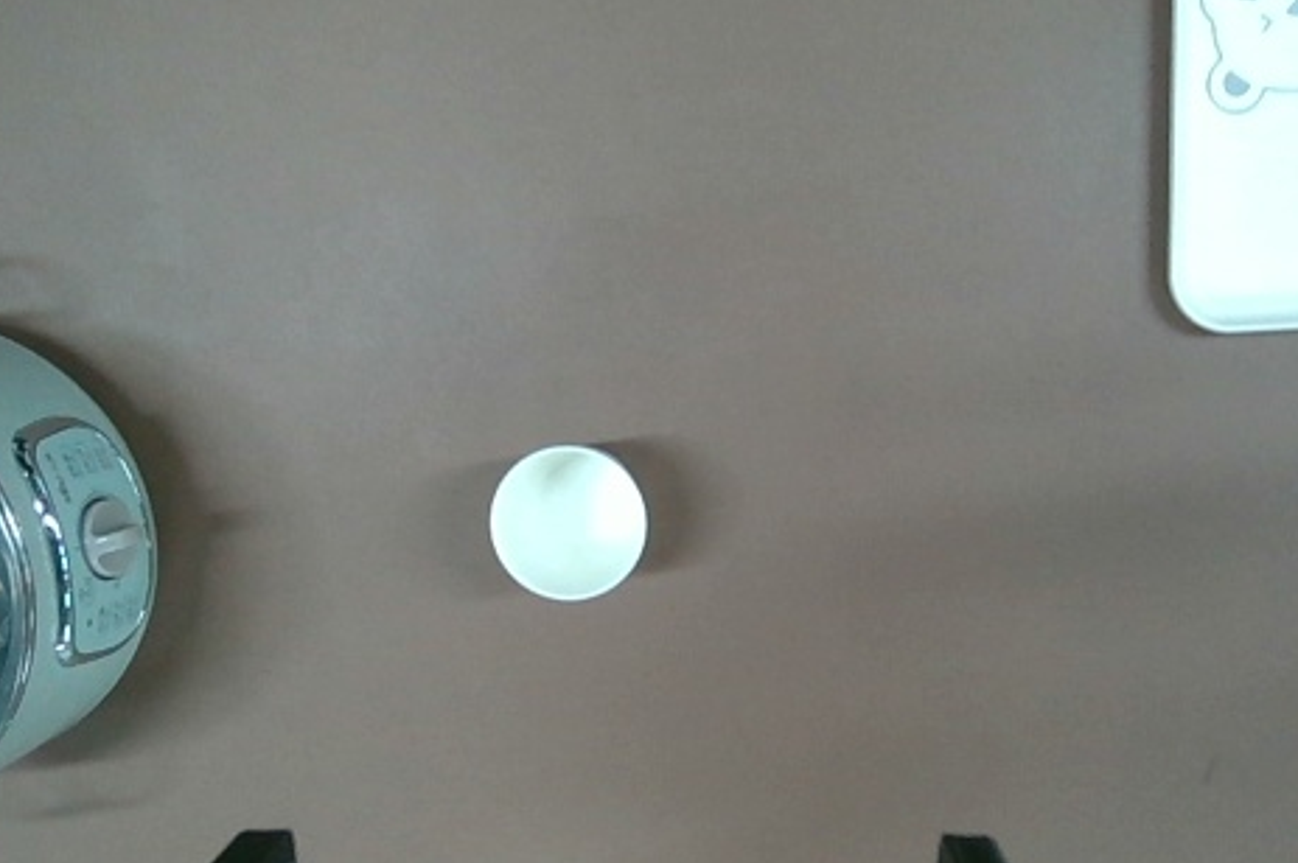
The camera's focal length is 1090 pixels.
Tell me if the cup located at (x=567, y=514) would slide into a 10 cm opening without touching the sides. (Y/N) Y.
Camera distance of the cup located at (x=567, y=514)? Roughly 544 mm.
